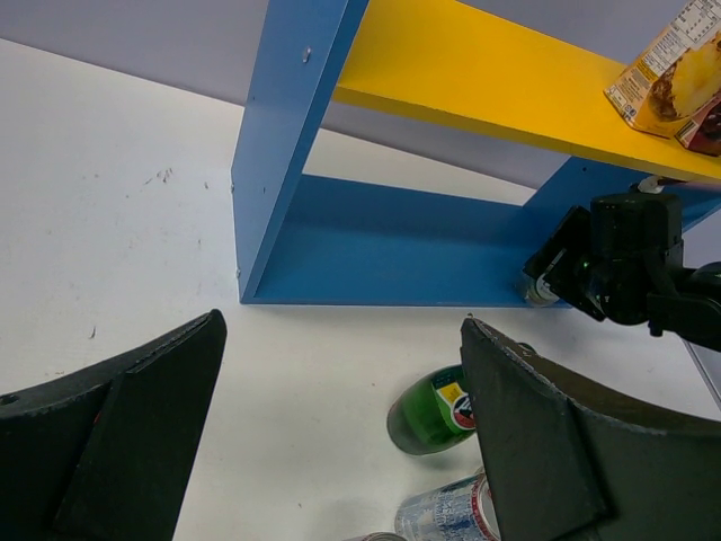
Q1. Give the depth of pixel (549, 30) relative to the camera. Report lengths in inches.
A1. 23.8

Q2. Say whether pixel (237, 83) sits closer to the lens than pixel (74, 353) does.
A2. no

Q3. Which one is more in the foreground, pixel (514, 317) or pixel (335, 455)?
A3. pixel (335, 455)

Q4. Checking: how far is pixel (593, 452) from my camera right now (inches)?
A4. 2.6

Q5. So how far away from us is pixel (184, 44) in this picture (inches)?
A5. 22.9

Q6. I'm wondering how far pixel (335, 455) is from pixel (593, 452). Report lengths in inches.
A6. 15.4

